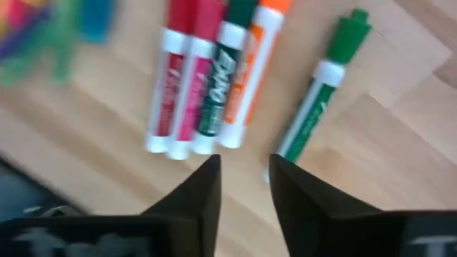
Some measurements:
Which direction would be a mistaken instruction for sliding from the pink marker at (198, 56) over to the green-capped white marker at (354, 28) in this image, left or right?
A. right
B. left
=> B. left
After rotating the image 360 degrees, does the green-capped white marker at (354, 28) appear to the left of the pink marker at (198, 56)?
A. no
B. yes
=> A. no
